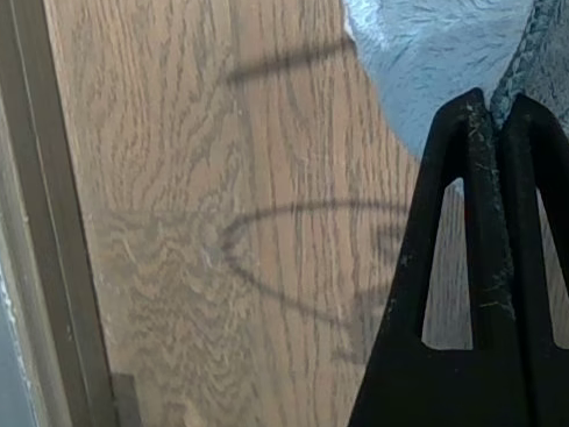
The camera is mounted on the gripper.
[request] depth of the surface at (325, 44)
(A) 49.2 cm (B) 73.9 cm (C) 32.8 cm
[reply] A
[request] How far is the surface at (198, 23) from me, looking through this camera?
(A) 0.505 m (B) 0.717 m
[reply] A
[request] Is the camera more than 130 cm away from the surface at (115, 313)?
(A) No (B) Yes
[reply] A
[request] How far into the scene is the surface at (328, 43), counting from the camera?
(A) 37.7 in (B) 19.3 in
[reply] B
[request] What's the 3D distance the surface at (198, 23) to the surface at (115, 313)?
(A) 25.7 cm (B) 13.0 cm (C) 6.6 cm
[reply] A
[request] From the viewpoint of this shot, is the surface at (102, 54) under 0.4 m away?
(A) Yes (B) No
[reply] B
